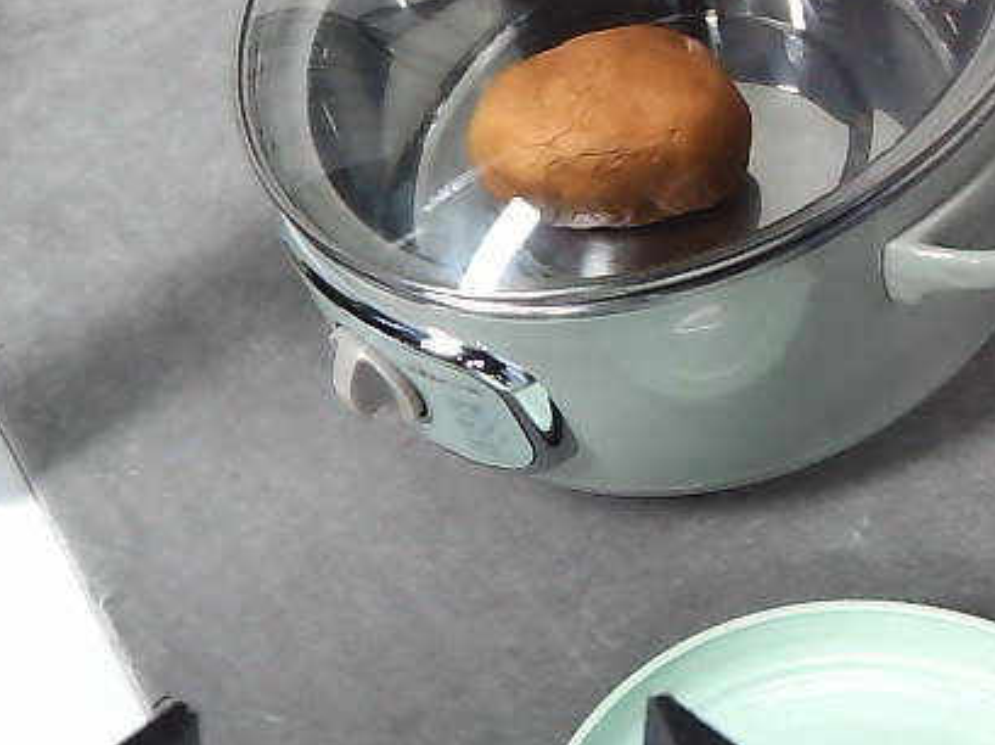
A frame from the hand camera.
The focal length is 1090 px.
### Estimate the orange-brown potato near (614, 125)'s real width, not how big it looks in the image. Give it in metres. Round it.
0.06 metres

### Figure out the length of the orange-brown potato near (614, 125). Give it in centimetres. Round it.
9 centimetres

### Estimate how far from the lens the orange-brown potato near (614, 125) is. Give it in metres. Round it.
0.34 metres

